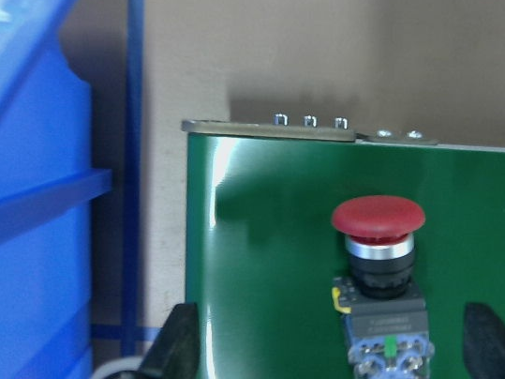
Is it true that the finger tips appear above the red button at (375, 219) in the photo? No.
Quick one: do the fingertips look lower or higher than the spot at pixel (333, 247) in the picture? Lower.
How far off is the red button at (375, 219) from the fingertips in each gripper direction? 0.8in to the right, then 0.9in up, then 1.7in forward.
